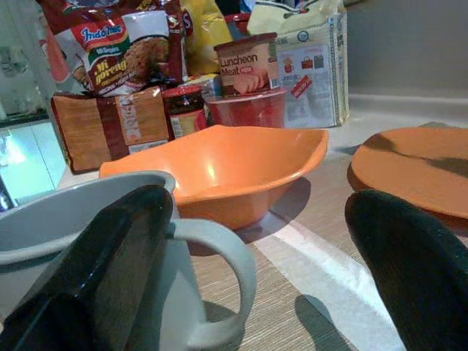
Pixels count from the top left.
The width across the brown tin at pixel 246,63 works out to 8.6 centimetres.
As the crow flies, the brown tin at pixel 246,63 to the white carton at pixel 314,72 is 12.9 centimetres.
